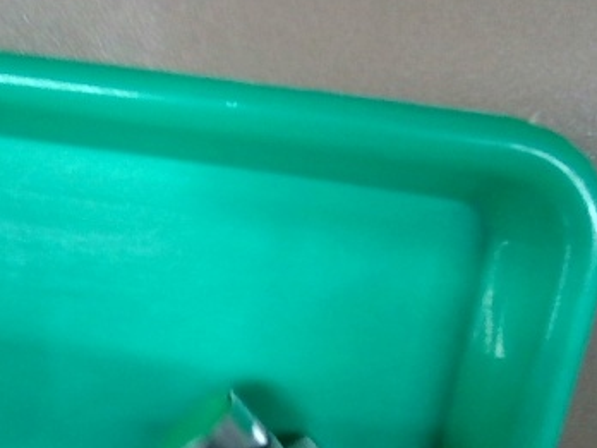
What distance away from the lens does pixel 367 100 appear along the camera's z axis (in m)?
0.159

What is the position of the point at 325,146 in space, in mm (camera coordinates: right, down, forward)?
(6, -18, 165)

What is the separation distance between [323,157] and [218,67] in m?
0.036

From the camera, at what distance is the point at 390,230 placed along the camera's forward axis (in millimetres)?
183

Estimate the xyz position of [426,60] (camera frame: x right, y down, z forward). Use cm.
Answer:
(3.2, -4.1, 17.7)

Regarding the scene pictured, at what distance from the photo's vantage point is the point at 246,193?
0.181 meters

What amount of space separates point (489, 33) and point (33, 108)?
11.5 cm

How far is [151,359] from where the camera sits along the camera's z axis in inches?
7.43

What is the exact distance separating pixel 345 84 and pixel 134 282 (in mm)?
78

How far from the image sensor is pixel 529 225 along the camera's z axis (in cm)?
16.9

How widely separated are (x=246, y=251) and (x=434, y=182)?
5.3cm

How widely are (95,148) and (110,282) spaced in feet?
0.123

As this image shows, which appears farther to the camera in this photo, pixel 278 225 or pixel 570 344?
pixel 278 225

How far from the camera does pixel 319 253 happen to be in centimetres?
18.4

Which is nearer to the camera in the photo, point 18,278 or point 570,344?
point 570,344

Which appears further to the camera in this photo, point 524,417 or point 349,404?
point 349,404

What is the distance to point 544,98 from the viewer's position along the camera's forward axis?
0.587ft

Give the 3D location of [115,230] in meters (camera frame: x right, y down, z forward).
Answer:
(-0.051, 0.002, 0.183)

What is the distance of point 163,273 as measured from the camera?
7.27 inches

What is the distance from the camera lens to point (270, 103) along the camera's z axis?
157mm

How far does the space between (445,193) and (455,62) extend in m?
0.033
